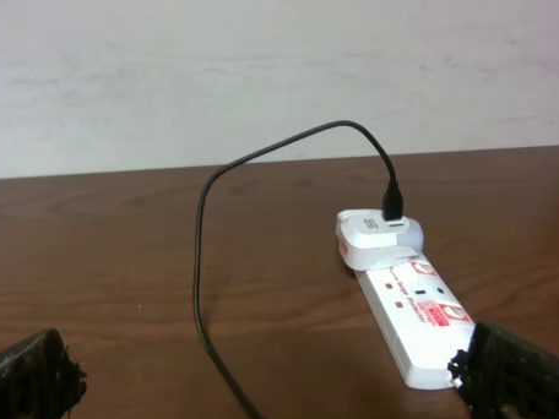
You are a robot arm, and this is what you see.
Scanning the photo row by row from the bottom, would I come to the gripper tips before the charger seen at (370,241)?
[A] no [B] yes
[B] yes

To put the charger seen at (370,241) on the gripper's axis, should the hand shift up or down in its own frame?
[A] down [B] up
[A] down

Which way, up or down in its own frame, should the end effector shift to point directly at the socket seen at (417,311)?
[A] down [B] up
[A] down

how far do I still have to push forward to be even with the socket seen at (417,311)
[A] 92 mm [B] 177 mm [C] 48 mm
[B] 177 mm

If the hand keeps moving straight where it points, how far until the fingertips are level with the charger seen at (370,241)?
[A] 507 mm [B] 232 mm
[B] 232 mm

